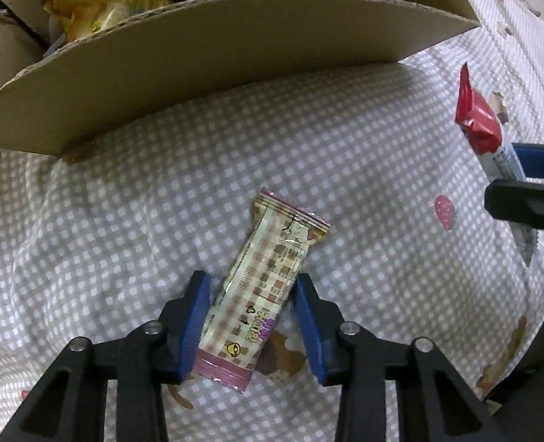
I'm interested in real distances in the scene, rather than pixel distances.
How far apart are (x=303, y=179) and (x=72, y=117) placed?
116mm

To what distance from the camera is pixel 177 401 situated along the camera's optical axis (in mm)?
100

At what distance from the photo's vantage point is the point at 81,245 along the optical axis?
10.3cm

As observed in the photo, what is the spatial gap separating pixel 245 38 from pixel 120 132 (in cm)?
8.7

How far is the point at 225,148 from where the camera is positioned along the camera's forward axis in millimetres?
126

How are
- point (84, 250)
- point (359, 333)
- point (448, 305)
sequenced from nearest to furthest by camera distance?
point (359, 333) < point (84, 250) < point (448, 305)

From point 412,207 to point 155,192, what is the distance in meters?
0.14

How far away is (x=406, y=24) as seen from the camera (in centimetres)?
8.3

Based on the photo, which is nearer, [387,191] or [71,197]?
[71,197]

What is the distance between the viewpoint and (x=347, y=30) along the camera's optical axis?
8.7cm

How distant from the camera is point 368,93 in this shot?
0.15 m

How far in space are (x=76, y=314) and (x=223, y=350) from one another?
0.08m

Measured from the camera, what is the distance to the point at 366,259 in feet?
0.43

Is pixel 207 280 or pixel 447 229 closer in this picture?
pixel 207 280

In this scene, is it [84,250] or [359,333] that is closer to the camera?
[359,333]

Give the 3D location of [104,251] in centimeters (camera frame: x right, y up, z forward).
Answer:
(-8.1, -1.5, 10.6)

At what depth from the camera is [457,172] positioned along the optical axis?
150 millimetres

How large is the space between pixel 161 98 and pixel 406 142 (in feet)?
0.48

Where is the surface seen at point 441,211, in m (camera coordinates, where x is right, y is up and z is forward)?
(0.113, 0.006, 0.144)

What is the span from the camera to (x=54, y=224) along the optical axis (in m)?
0.10

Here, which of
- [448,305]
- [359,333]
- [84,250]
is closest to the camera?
[359,333]

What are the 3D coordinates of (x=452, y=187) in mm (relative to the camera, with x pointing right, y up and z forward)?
(128, 22, 148)

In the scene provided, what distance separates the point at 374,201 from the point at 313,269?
5.2 centimetres
